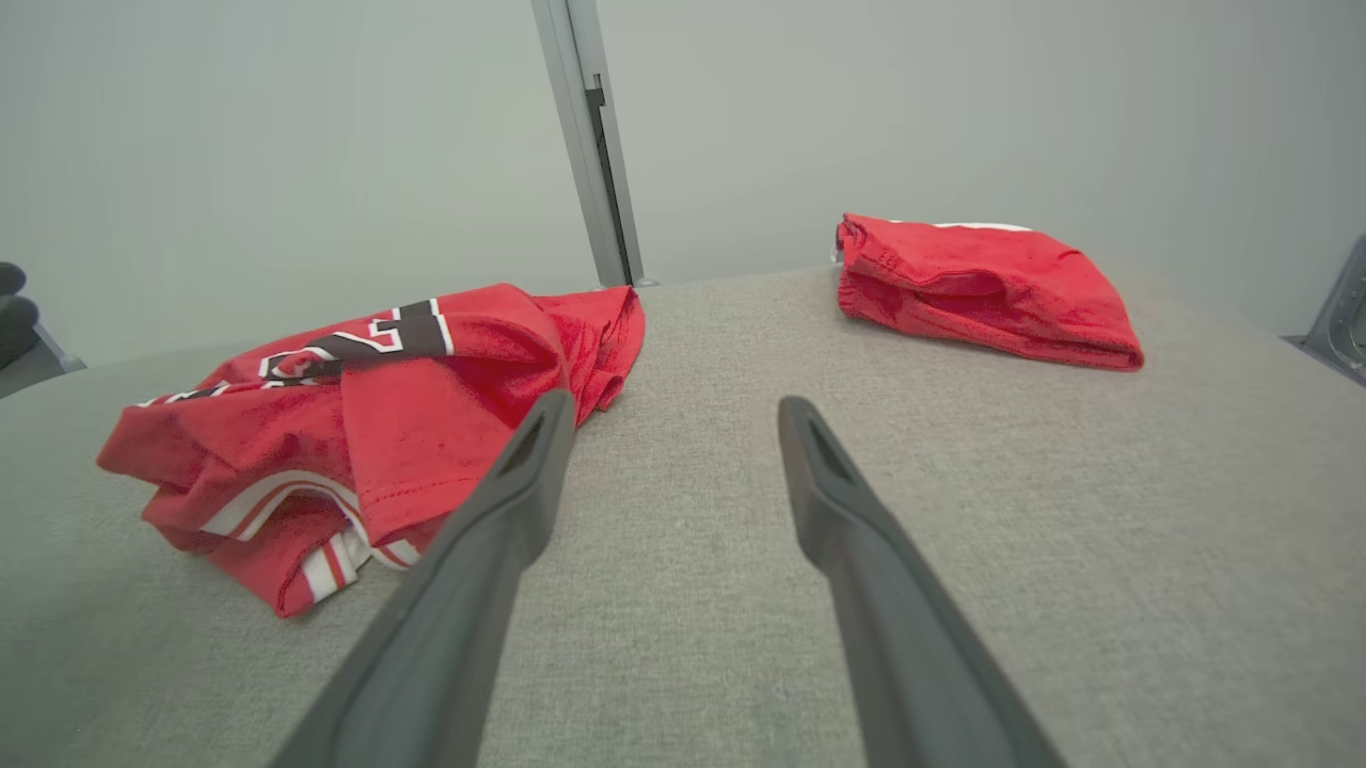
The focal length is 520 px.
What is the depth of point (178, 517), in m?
0.180
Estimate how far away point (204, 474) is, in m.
0.175
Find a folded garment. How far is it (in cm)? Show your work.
Pixel: (983, 282)
Endpoints: (842, 267), (1124, 308)
Apparent span = √((1124 − 842)² + (308 − 267)²) = 285 px
True span ≈ 14.2 cm
Distance from the camera = focal length × true span / apparent span = 520 × 14.2 / 285 = 25.9 cm
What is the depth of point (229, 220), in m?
0.696
